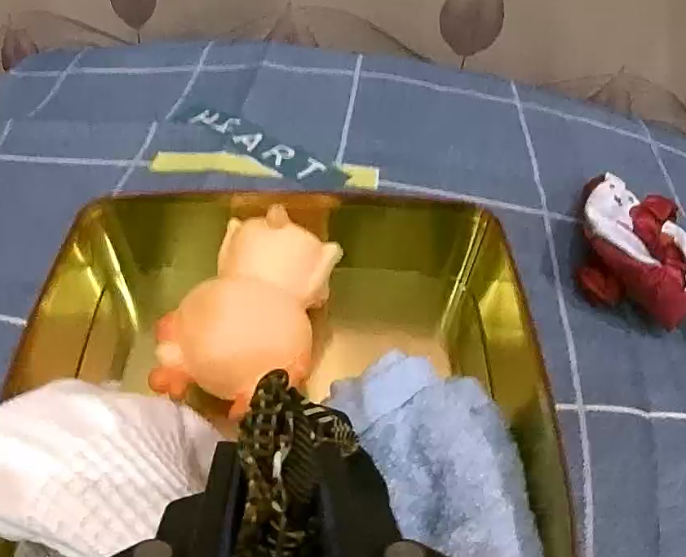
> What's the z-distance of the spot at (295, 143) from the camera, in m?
0.300
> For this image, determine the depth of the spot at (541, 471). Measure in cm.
13.7
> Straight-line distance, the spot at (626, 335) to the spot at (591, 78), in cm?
26.1
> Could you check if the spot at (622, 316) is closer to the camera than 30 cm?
yes
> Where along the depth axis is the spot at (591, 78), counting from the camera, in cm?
37.4
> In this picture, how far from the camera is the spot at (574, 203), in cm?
28.7
